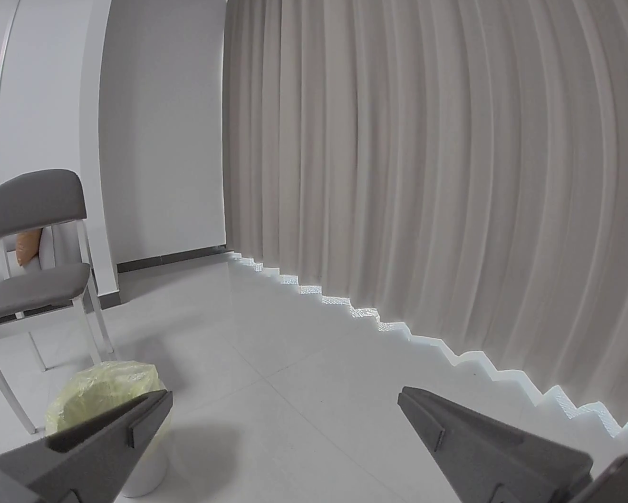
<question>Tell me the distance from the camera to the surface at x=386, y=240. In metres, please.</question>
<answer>1.175 m</answer>
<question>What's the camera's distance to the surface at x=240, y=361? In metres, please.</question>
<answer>0.896 m</answer>
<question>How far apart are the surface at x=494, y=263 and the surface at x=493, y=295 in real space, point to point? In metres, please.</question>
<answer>0.128 m</answer>
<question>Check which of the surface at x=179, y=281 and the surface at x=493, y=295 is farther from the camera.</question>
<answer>The surface at x=179, y=281</answer>
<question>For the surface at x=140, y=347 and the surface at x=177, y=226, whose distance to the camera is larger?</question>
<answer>The surface at x=177, y=226</answer>
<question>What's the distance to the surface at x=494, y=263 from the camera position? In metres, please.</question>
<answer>0.815 m</answer>
